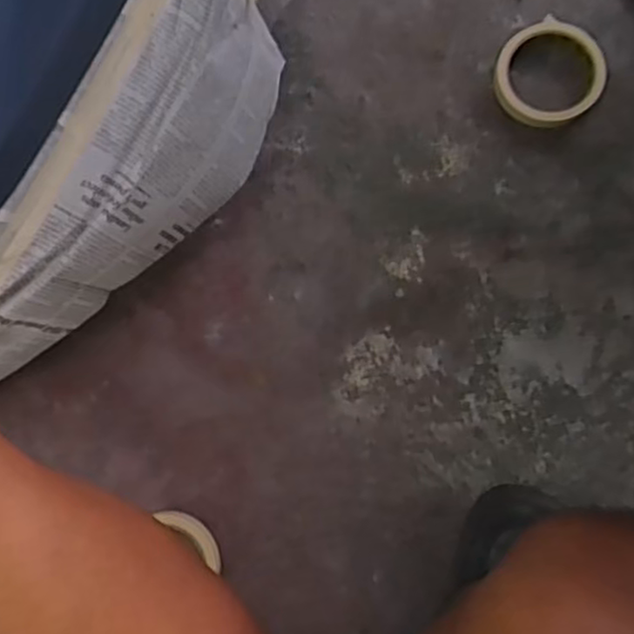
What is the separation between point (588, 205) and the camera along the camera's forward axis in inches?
25.56

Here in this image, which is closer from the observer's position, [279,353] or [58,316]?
[58,316]

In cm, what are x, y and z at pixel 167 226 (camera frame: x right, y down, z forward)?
(-11.9, -7.2, 54.5)

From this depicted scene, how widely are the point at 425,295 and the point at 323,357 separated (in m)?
0.110

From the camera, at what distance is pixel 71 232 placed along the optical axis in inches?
19.35

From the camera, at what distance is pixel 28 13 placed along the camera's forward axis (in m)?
0.425

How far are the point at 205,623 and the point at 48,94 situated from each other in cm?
34.8

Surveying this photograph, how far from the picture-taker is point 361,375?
25.32 inches

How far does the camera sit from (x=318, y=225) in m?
0.651

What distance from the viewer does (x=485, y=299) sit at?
64.2 centimetres

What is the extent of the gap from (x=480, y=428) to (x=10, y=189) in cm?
43.5

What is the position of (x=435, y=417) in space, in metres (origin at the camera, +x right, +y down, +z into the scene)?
(0.108, 0.091, 0.635)

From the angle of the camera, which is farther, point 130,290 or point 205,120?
point 130,290

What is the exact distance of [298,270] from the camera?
65.1 cm

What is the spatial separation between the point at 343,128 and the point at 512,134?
158 millimetres

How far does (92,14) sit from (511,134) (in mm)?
387

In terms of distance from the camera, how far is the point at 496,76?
2.119ft

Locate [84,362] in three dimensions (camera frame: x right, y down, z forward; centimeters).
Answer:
(-22.1, 4.3, 65.5)

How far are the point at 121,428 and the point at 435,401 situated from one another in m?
0.293

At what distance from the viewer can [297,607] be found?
62.7cm

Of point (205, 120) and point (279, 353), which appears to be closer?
point (205, 120)
